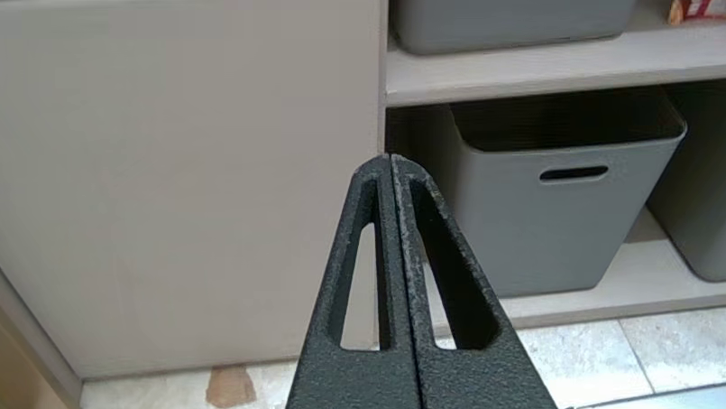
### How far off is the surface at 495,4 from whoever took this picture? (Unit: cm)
It's about 54.0 centimeters away.

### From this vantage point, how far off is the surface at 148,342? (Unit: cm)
That's 73.6 centimeters.

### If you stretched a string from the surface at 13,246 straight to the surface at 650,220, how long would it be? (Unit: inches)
Approximately 35.7 inches.

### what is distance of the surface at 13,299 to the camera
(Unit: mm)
Close to 625 millimeters.

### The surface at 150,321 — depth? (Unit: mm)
Approximately 704 millimeters.

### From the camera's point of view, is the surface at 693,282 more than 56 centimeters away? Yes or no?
Yes.

